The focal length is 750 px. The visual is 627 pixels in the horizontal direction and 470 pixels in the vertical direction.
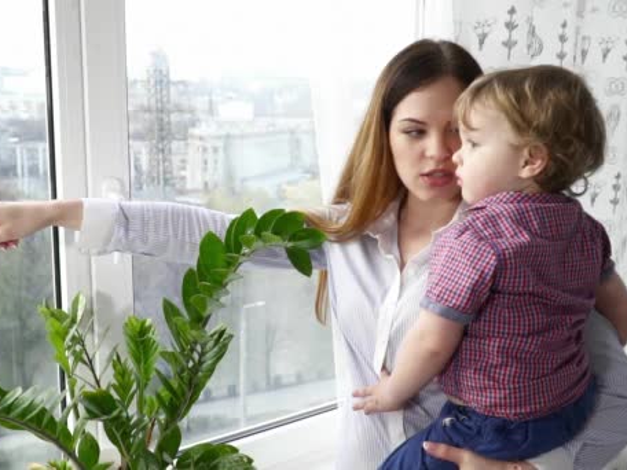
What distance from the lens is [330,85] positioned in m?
1.59

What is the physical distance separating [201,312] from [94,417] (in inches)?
8.3

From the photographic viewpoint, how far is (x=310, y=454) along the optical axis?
1.98m

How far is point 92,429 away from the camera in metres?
1.50

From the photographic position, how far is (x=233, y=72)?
168 centimetres

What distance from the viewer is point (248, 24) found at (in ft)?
5.49

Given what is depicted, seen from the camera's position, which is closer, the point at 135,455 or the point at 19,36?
the point at 135,455

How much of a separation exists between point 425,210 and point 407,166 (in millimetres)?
123

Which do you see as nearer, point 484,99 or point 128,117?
point 484,99

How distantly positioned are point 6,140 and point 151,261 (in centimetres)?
38

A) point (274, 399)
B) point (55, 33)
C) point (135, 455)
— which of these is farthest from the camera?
point (274, 399)

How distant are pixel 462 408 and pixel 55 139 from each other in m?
0.87

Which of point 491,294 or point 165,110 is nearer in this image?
point 491,294

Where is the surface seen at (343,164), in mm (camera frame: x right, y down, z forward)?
(61, -148, 1576)

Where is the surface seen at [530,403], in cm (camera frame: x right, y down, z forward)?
(33, 26, 117)

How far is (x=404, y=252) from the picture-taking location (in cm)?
141

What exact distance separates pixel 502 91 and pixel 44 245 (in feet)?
2.87

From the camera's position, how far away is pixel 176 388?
3.70 feet

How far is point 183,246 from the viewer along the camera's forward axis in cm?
133

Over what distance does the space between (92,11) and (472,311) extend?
33.3 inches

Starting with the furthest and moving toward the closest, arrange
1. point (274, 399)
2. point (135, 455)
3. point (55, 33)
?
1. point (274, 399)
2. point (55, 33)
3. point (135, 455)

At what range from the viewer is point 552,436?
4.02 ft

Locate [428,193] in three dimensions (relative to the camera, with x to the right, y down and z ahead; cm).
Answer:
(20, -7, 134)
